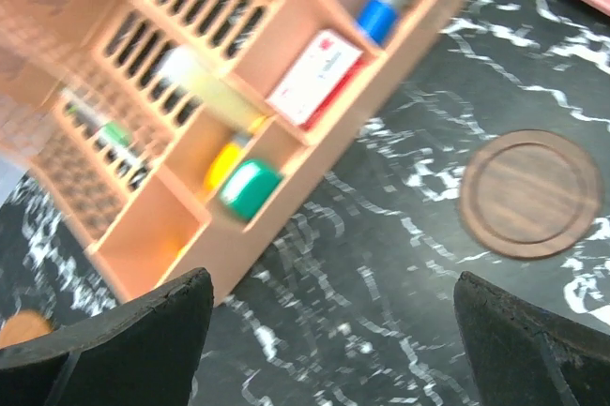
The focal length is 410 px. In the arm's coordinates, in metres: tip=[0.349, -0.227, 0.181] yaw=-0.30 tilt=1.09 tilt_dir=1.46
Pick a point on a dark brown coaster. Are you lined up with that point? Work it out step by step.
Dark brown coaster: at (532, 187)
Where the gripper would land, going straight down: (406, 289)
Error right in the picture ≈ 0.089 m
Error up in the picture ≈ 0.068 m
Picture right, in the arm's axes = (cos(yaw), sin(yaw)) = (cos(-0.30), sin(-0.30)) = (0.955, -0.296)
Picture up, in the arm's axes = (-sin(yaw), cos(yaw)) = (0.296, 0.955)
Move = error right * picture right + error up * picture up = 0.089 * (0.955, -0.296) + 0.068 * (0.296, 0.955) = (0.105, 0.039) m
New position = tip + move = (0.349, -0.227) + (0.105, 0.039) = (0.454, -0.188) m
Distance to move = sqrt(0.105^2 + 0.039^2) = 0.112 m
Lined up (within 0.02 m)? 0.112 >= 0.02, so no
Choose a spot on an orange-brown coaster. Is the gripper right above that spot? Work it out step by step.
Orange-brown coaster: at (26, 325)
Where the gripper would land, going straight down: (406, 289)
Error right in the picture ≈ -0.399 m
Error up in the picture ≈ -0.037 m
Picture right, in the arm's axes = (cos(yaw), sin(yaw)) = (cos(-0.30), sin(-0.30)) = (0.955, -0.296)
Picture up, in the arm's axes = (-sin(yaw), cos(yaw)) = (0.296, 0.955)
Move = error right * picture right + error up * picture up = -0.399 * (0.955, -0.296) + (-0.037) * (0.296, 0.955) = (-0.392, 0.083) m
New position = tip + move = (0.349, -0.227) + (-0.392, 0.083) = (-0.043, -0.144) m
Distance to move = sqrt((-0.392)^2 + 0.083^2) = 0.401 m
Lined up (within 0.02 m)? 0.401 >= 0.02, so no
